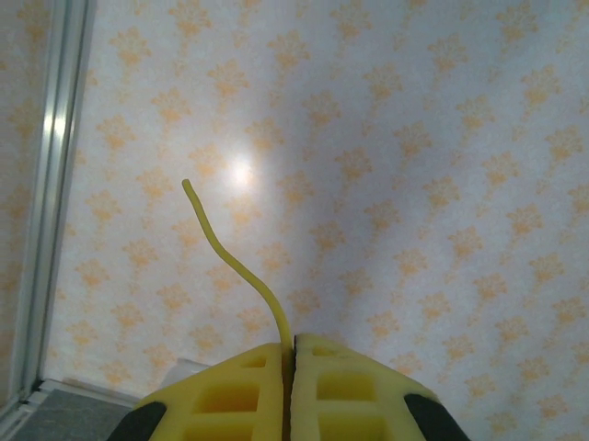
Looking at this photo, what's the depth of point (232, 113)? 53.4 cm, roughly.
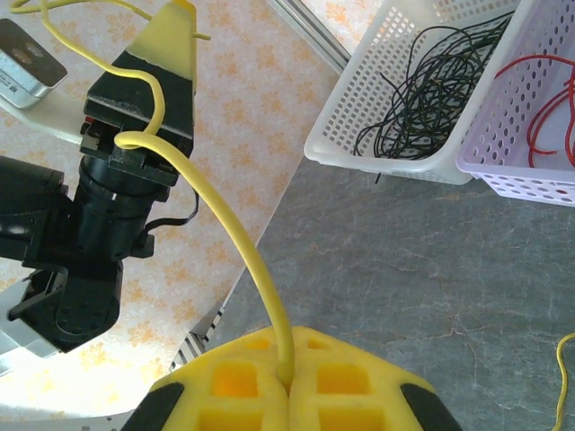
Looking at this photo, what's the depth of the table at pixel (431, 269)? 40.8 cm, roughly.
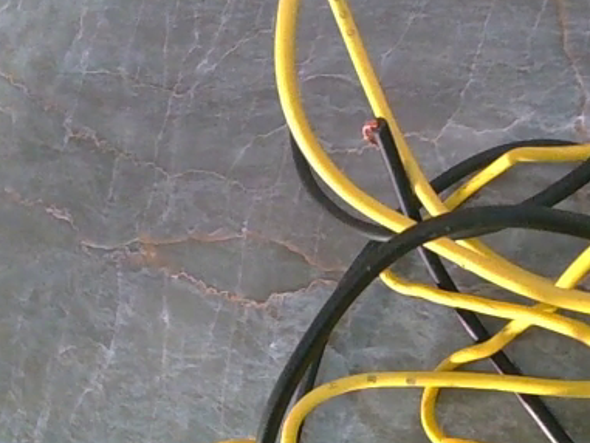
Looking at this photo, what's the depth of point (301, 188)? 15.5 cm, roughly.
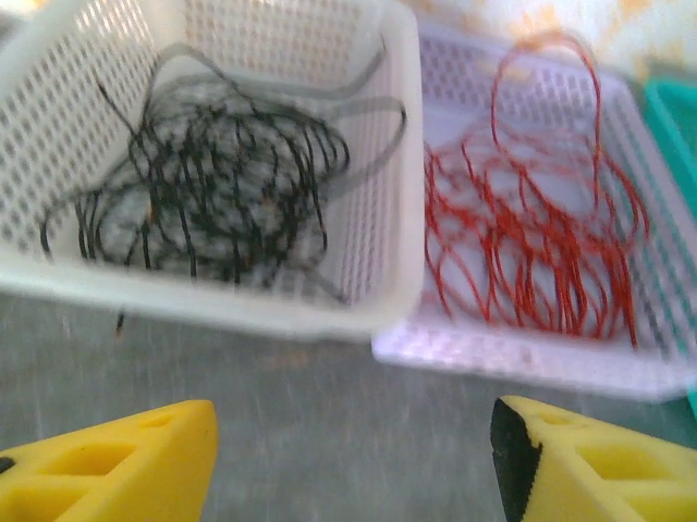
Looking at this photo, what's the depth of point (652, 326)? 35.3 cm, roughly.
